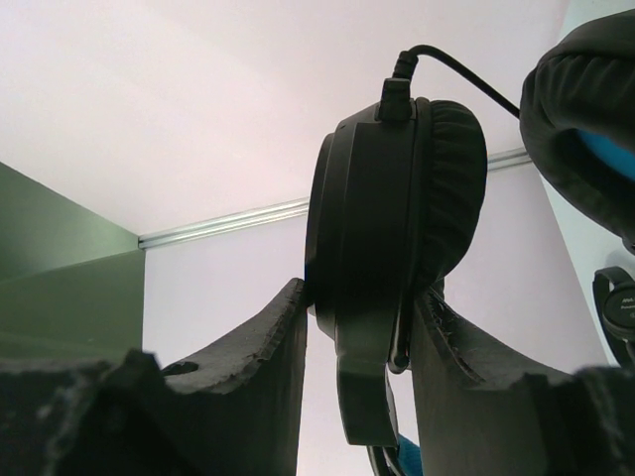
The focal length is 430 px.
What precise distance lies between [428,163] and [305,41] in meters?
0.554

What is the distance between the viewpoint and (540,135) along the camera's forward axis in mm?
152

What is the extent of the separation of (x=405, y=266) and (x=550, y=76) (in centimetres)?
8.2

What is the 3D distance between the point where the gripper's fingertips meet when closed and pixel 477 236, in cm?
82.1

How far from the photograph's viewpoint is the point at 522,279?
2.758 feet

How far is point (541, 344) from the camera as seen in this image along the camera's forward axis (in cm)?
78.7

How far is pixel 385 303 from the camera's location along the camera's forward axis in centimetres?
12.4

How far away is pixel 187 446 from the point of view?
0.053 m

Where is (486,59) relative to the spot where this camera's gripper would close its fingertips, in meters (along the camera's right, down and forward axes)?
(0.256, -0.304, 0.509)

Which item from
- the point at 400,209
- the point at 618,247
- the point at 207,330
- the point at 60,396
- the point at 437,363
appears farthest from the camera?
the point at 207,330

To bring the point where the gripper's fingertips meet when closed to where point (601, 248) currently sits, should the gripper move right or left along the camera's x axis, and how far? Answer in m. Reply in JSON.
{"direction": "right", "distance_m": 0.425}

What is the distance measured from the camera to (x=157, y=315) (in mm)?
1020

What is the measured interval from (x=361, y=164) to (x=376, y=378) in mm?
70

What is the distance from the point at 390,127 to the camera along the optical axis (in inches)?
4.96

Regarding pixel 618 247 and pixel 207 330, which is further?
pixel 207 330

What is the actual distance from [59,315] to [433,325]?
1.756m

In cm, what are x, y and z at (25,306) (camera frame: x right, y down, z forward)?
(-102.7, 24.4, 161.0)

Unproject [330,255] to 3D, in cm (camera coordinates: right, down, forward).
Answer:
(0.4, 0.5, 12.6)

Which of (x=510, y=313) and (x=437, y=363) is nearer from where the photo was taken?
(x=437, y=363)

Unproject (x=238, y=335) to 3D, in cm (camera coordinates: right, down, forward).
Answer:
(-1.7, 2.2, 9.8)

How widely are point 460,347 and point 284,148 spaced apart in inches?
30.38

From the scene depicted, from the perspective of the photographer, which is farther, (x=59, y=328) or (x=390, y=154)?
(x=59, y=328)

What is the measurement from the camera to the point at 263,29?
590 millimetres

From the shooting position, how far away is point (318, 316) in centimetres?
13.6

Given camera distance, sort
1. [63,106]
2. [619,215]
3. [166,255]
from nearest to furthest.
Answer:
[619,215] < [63,106] < [166,255]

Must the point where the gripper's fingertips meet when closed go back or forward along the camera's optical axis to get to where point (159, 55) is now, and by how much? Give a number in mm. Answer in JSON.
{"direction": "forward", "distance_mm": 468}

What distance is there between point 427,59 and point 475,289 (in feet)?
1.527
